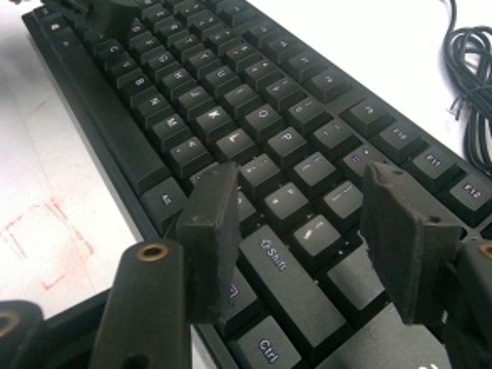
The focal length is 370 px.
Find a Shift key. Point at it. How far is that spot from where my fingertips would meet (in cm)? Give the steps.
Where the fingertips would meet: at (297, 192), depth ~ 11.2 cm
Shift key: at (310, 318), depth ~ 12.1 cm
Forward = object depth - fingertip depth = 12.1 - 11.2 = 0.9 cm
Right of the fingertips ~ 0.5 cm
Down from the fingertips ~ 4.3 cm
Total distance = sqrt(forward**2 + right**2 + down**2) = sqrt(0.9**2 + 0.5**2 + 4.3**2) = 4.4 cm
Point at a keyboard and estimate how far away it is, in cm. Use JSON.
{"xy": [208, 92], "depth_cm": 19.4}
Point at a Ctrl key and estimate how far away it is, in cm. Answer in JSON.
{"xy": [263, 351], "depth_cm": 11.6}
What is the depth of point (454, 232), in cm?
6.9
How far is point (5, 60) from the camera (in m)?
0.245
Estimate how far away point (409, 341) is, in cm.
11.8
